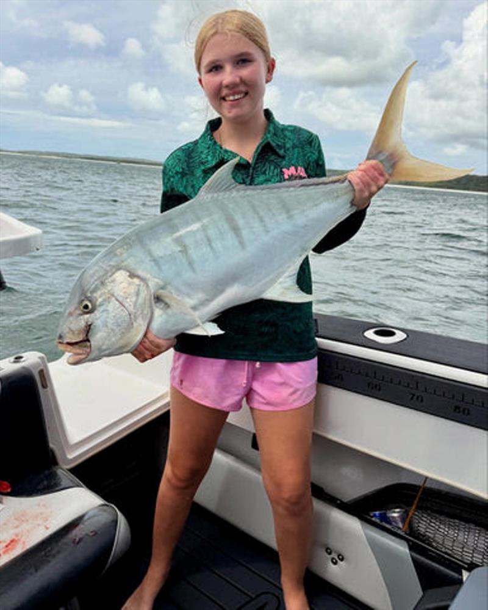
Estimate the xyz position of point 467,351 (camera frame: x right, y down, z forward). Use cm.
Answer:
(66, 14, 157)

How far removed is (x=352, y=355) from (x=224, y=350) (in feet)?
1.49

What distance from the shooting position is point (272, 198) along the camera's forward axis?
1.12m

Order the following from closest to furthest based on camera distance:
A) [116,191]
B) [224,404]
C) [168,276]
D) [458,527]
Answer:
[168,276]
[224,404]
[458,527]
[116,191]

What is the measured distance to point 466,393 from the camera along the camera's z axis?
1.33 metres

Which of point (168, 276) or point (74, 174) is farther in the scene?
point (74, 174)

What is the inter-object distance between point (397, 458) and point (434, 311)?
652 cm

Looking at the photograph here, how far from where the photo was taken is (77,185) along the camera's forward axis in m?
16.1

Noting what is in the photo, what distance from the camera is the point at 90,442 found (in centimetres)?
179

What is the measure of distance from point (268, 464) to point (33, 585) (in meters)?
0.61

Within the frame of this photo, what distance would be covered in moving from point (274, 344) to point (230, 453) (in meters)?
0.92

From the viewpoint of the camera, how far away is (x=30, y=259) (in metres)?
7.25

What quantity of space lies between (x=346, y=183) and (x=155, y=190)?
15.5 metres

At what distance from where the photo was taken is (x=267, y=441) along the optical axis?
1.36 meters

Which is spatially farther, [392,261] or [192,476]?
[392,261]

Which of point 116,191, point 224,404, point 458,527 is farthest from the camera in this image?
point 116,191

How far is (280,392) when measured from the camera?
4.28ft

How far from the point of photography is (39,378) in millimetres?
1604

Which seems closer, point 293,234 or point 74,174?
point 293,234

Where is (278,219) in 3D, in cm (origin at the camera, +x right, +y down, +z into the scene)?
(7, -18, 111)

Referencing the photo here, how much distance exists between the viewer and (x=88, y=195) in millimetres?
13875

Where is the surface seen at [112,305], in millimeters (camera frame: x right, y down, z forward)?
(-248, 1, 996)

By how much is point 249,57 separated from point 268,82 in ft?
0.33
